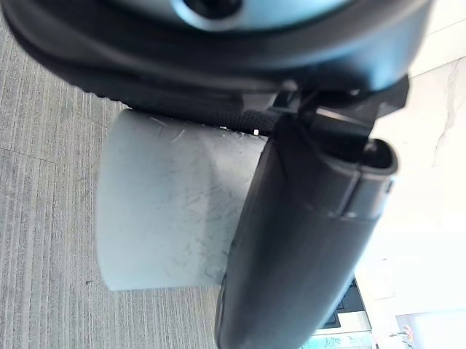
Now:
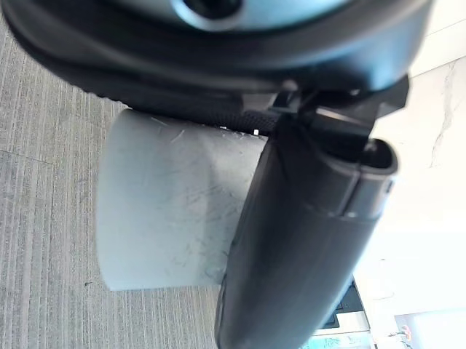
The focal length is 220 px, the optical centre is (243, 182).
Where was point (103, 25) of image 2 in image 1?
on the gripper
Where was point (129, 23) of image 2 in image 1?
on the gripper
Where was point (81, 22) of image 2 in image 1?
on the gripper
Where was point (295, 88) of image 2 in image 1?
on the gripper
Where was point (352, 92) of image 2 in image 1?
on the gripper
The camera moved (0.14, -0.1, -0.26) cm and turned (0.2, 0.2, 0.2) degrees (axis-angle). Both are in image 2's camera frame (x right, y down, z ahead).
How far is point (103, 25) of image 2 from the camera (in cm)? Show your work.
In image 1: it moves with the camera, so can't triangulate
Estimated depth ≈ 4.2 cm
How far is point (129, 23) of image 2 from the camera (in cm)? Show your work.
In image 1: it moves with the camera, so can't triangulate
Estimated depth ≈ 4.2 cm
